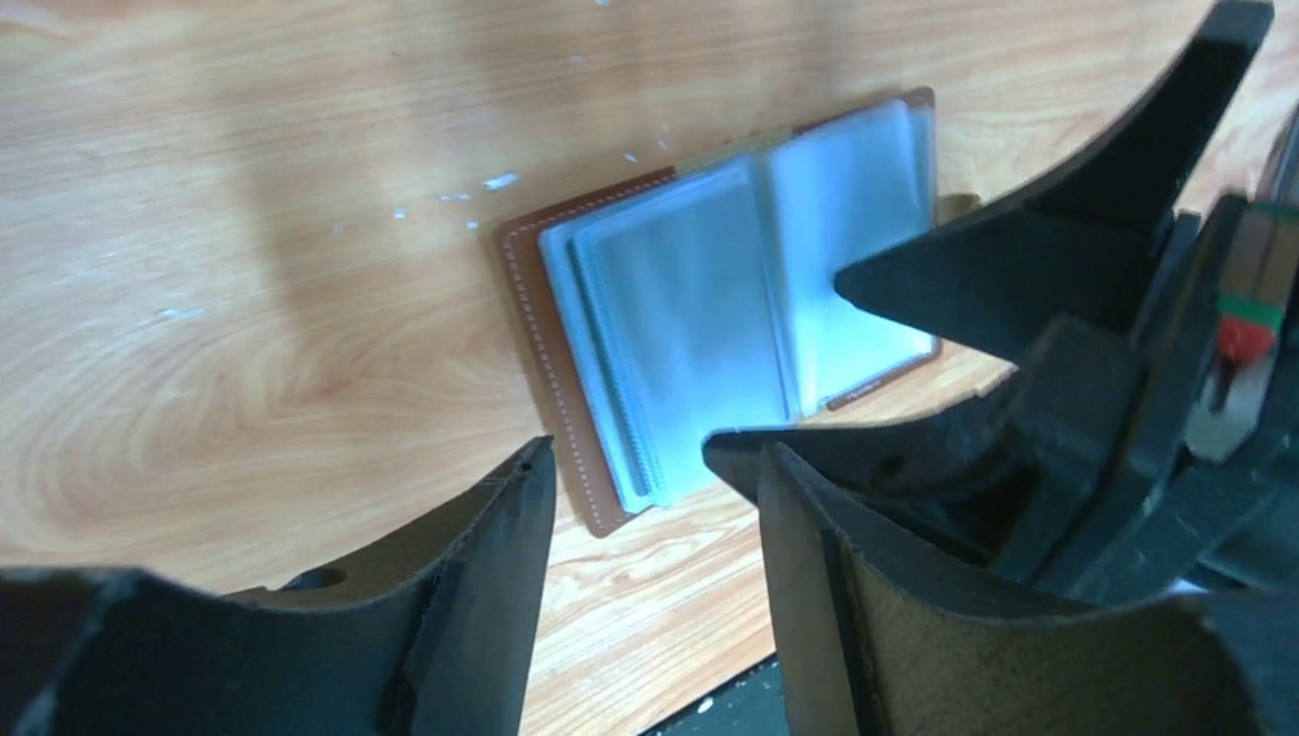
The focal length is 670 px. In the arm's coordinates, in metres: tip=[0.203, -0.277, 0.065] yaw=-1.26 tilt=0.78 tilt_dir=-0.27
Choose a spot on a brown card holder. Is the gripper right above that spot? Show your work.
Brown card holder: pixel (561, 402)
Where the gripper would land: (573, 395)
Gap right in the picture: about -0.004 m
Gap up in the picture: about -0.002 m
Picture right, in the arm's axes = (cos(yaw), sin(yaw)) = (cos(-1.26), sin(-1.26)) = (0.306, -0.952)
Picture up, in the arm's axes = (-sin(yaw), cos(yaw)) = (0.952, 0.306)
Move = gap right * picture right + gap up * picture up = -0.004 * (0.306, -0.952) + (-0.002) * (0.952, 0.306) = (-0.003, 0.003) m
Goal = tip + move = (0.203, -0.277) + (-0.003, 0.003) = (0.200, -0.274) m
Length of the move = sqrt((-0.003)^2 + 0.003^2) = 0.004 m
Lined up (within 0.02 m)? 0.004 < 0.02, so yes
